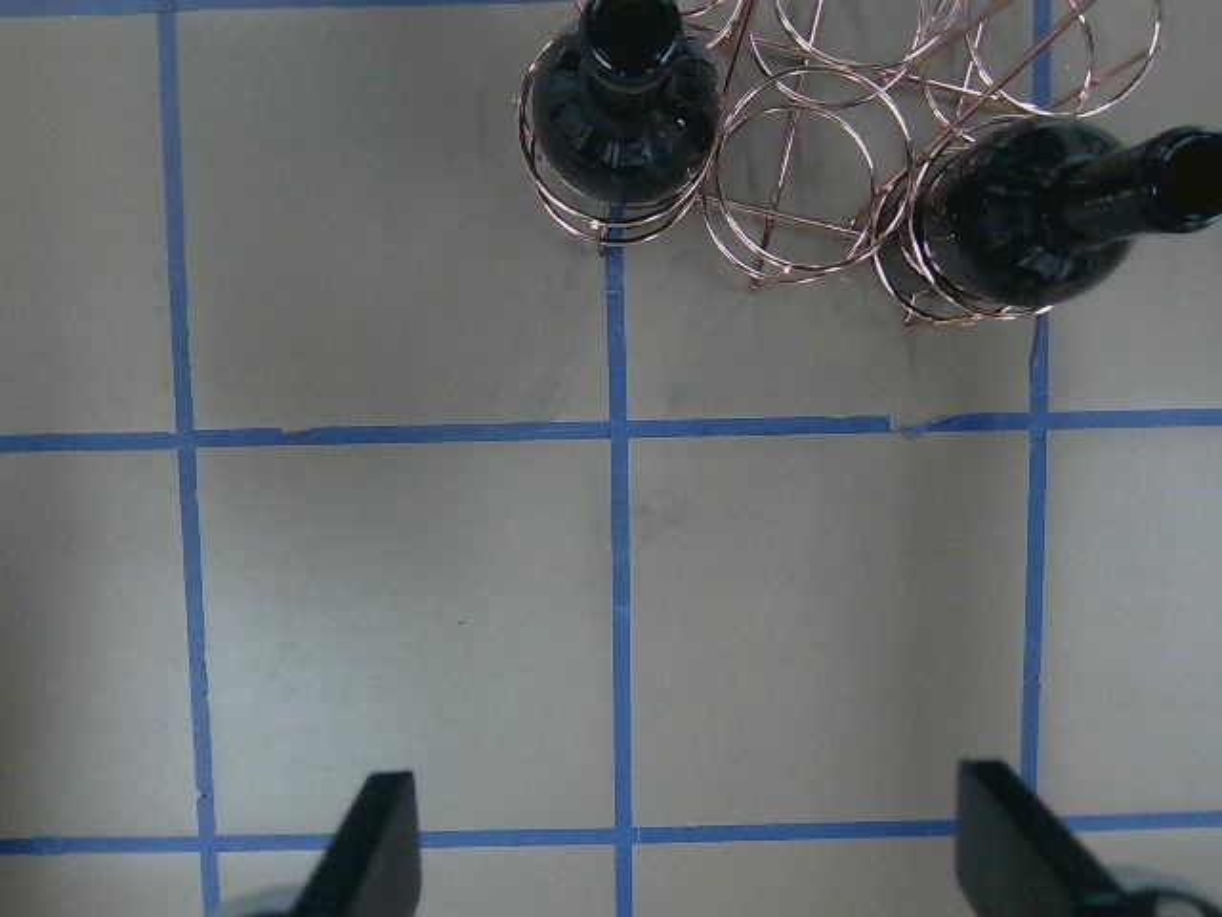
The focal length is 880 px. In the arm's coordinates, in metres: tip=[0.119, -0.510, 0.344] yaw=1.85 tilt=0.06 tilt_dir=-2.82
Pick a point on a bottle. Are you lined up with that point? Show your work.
Bottle: pixel (625, 86)
Where the gripper would land: (640, 543)
Gap right in the image ≈ -0.007 m
Gap up in the image ≈ 0.158 m
Image right, in the arm's axes = (cos(yaw), sin(yaw)) = (cos(1.85), sin(1.85)) = (-0.276, 0.961)
Image up, in the arm's axes = (-sin(yaw), cos(yaw)) = (-0.961, -0.276)
Move = gap right × image right + gap up × image up = -0.007 × (-0.276, 0.961) + 0.158 × (-0.961, -0.276) = (-0.150, -0.050) m
New position = tip + move = (0.119, -0.510) + (-0.150, -0.050) = (-0.031, -0.560) m
Length of the move = √((-0.150)² + (-0.050)²) = 0.158 m
Lined up (within 0.02 m)? 0.158 ≥ 0.02, so no
